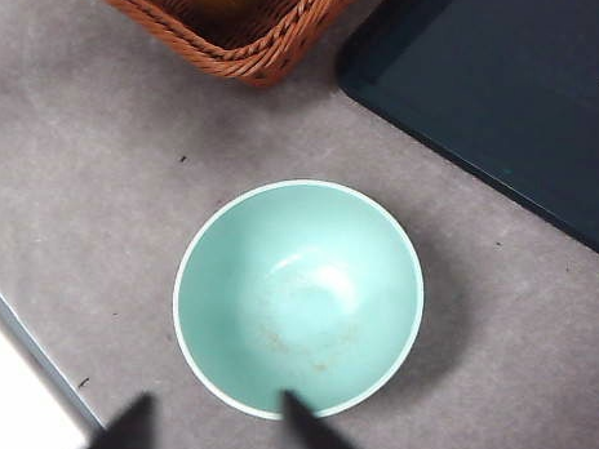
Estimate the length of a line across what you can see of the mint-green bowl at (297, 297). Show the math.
Real size ~ 12.2 cm
Edges: (173, 304), (423, 291)
Apparent size = sqrt((423 - 173)**2 + (304 - 291)**2) = 250 px
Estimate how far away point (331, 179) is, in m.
0.352
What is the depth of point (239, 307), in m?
0.333
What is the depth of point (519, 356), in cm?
29.0
